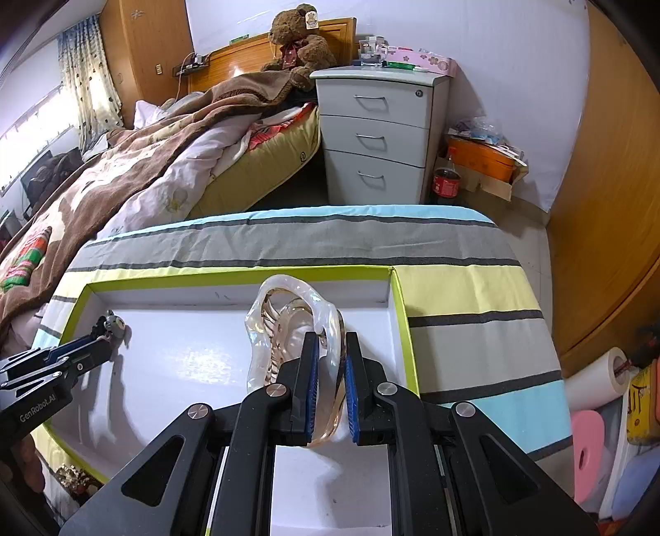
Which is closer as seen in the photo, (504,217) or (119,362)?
(119,362)

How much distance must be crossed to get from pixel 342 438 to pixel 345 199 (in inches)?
38.40

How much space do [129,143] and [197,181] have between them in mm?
1021

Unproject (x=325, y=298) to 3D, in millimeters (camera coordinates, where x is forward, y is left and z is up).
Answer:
(165, 2, -14)

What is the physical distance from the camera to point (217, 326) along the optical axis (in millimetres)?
165

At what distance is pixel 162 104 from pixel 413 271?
86.16 inches

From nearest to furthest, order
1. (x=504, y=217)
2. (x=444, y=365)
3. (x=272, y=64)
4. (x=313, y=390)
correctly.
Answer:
1. (x=313, y=390)
2. (x=444, y=365)
3. (x=272, y=64)
4. (x=504, y=217)

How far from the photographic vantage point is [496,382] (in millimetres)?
124

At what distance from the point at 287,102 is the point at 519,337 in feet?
3.34

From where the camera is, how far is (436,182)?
835 mm

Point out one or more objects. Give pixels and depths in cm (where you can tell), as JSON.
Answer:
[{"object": "teddy bear", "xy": [299, 45]}, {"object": "brown blanket", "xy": [124, 182], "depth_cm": 54.5}]

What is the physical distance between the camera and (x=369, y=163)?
0.83 metres

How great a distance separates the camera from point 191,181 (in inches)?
20.11

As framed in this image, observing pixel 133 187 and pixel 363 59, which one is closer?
pixel 133 187

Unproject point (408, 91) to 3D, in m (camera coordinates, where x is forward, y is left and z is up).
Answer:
(0.564, -0.231, 0.537)

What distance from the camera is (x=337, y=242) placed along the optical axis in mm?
209

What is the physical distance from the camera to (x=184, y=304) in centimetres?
17.7

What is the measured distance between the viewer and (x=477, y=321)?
15.3cm
